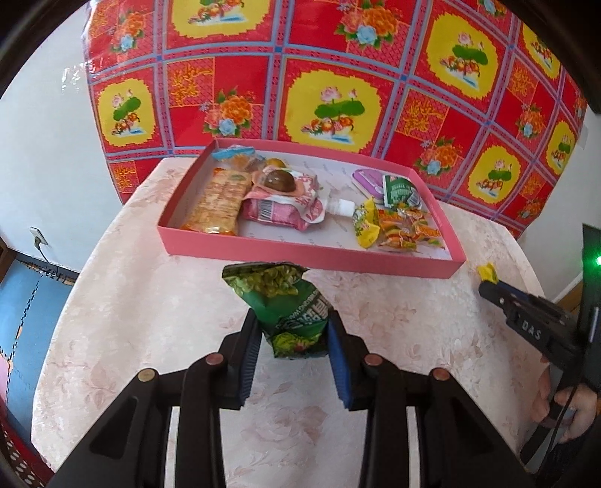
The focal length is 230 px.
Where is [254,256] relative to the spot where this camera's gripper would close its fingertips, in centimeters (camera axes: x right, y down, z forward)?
(-2.8, -3.5, 4.6)

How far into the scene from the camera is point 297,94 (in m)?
0.220

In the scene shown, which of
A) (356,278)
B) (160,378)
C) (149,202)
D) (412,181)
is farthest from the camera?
(412,181)

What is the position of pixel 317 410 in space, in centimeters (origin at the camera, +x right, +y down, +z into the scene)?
(1.7, 9.7, 11.9)

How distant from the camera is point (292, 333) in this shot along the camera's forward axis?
0.103m

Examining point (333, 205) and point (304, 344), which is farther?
point (333, 205)

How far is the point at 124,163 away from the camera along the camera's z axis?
11.11 inches

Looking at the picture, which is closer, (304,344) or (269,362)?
(304,344)

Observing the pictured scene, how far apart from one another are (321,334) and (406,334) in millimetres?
98

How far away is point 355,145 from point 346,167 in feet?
0.111

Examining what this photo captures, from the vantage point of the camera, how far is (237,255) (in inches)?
6.93

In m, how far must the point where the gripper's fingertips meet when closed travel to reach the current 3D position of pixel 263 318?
0.031

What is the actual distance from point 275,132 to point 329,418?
0.300 meters

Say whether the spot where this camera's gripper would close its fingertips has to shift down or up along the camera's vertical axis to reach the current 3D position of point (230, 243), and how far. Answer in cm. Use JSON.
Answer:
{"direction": "up", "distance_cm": 4.4}

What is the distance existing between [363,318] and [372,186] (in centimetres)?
16.4

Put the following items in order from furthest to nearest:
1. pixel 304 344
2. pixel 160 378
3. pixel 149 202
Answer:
pixel 149 202
pixel 304 344
pixel 160 378

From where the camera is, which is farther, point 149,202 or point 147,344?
point 149,202

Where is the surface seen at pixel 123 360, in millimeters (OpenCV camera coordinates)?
(-117, 72, 116)

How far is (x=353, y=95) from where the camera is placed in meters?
0.215

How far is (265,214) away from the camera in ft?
0.659

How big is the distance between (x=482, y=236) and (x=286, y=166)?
314mm

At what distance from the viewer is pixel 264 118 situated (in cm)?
24.6

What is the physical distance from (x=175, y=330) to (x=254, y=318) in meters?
0.076

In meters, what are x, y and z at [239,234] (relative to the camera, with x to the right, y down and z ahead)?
(-0.046, -0.020, 0.201)

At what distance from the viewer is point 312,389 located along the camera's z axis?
0.129 meters

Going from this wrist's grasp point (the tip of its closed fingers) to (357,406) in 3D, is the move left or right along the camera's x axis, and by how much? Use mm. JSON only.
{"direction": "right", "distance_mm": 23}

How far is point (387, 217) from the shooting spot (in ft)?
0.696
